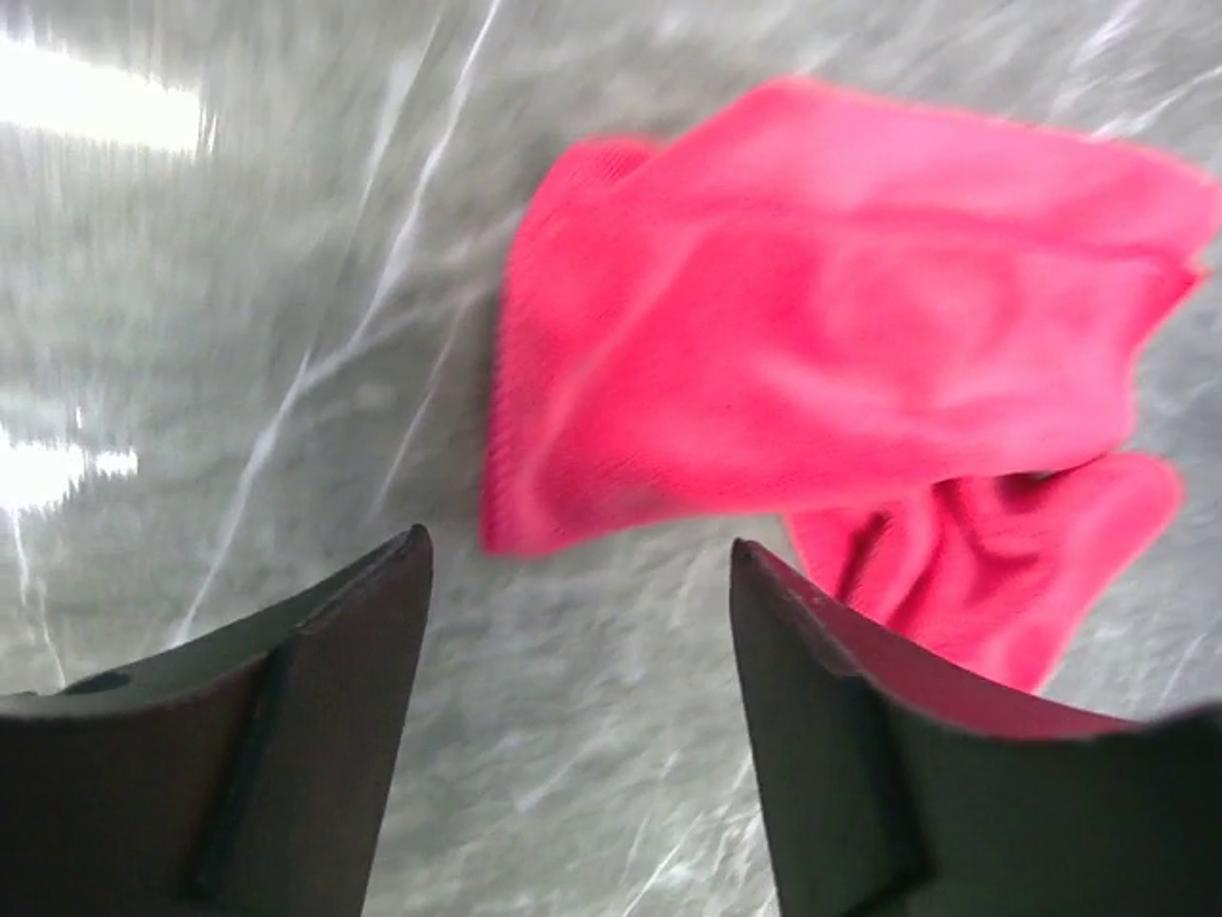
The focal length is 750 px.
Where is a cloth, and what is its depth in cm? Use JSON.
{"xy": [842, 310], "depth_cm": 21.4}
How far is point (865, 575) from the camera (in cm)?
25.6
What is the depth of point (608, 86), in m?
0.189
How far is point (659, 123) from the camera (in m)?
0.198
